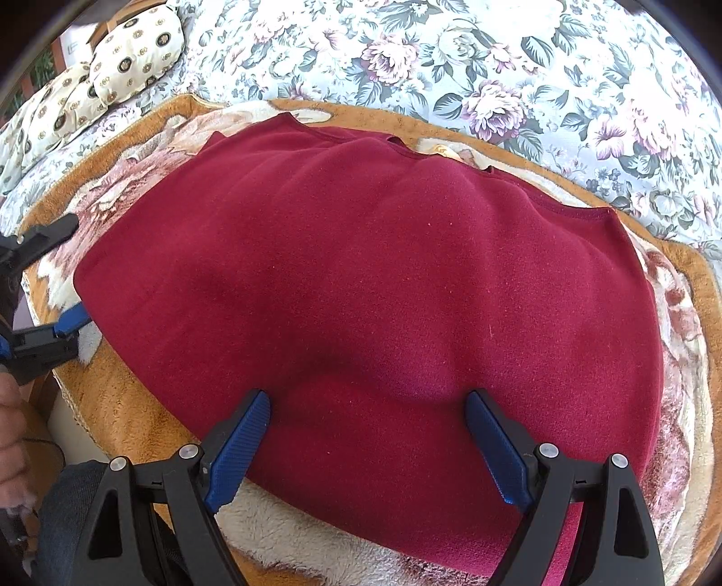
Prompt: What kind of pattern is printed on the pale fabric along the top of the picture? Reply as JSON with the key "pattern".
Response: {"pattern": "floral"}

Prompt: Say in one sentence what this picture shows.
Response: A dark red cloth item lies spread out on a soft blanket, with black and blue gripper jaws over its lower edge.

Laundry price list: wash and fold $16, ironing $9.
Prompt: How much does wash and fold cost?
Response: $16

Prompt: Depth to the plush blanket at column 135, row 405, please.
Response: Its depth is about 4.5 inches.

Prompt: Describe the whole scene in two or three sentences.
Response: A dark red piece of fabric, possibly a garment, is spread out on a plush tan and cream blanket. Black gripper jaws with blue pads reach in from the bottom, and another similar gripper is at the left edge beside a person's hand. Behind the blanket is pale fabric printed with flowers, with a cream patterned cushion or cloth at the top left.

